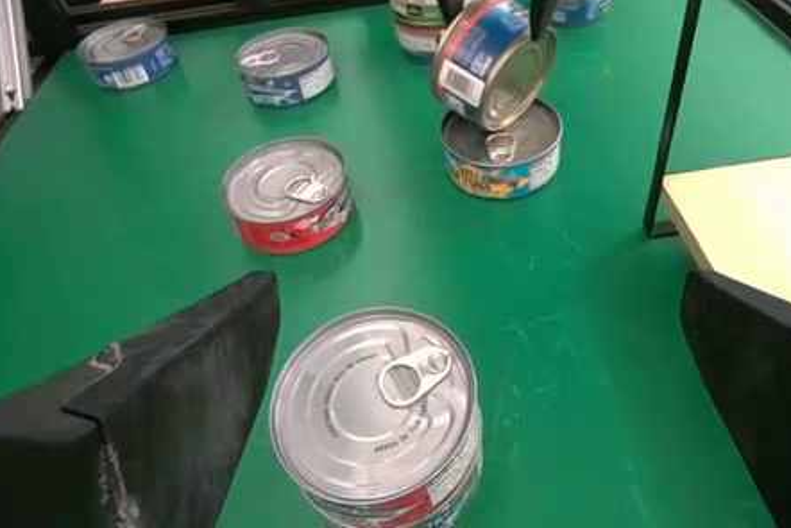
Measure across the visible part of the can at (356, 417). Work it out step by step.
True size: about 8.6 cm
Edges: (271, 417), (482, 417)
Apparent size = 482 - 271 = 211 px
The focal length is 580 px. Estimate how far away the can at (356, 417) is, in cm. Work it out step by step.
Depth = focal length * true size / apparent size = 580 * 8.6 / 211 = 23.6 cm
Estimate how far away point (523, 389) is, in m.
0.302
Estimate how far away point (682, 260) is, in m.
0.350
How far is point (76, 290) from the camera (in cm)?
38.6
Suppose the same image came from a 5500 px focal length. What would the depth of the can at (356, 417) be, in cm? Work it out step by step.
Depth = focal length * true size / apparent size = 5500 * 8.6 / 211 = 224.2 cm
